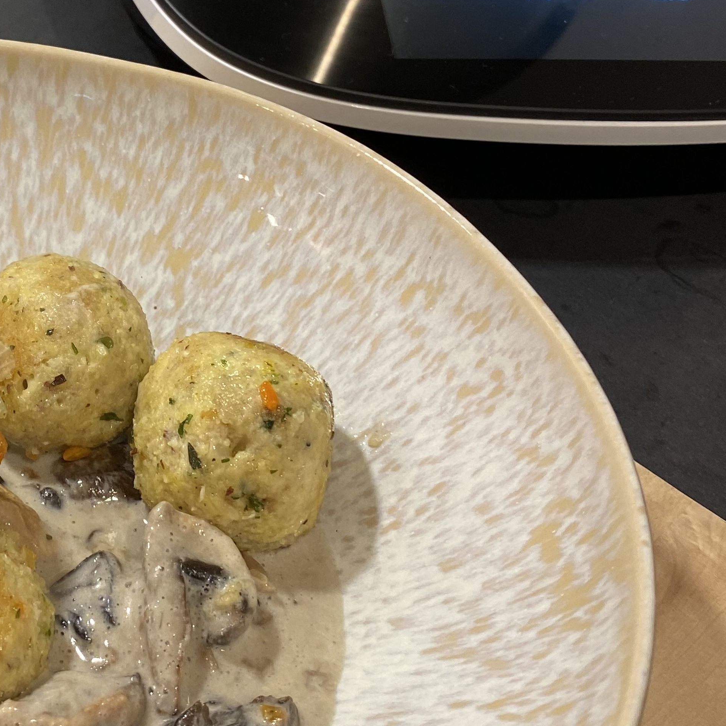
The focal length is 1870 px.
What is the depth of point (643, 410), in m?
0.439
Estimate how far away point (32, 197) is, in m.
0.427
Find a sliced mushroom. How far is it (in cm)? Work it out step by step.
Location: (166, 615)
Edges: (158, 502), (172, 713)
Size in the image = sqrt((172 - 158)**2 + (713 - 502)**2) = 211 px
True size ~ 3.9 cm
Distance from the camera = focal length * true size / size in the image = 1870 * 3.9 / 211 = 34.6 cm
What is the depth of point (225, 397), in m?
0.356
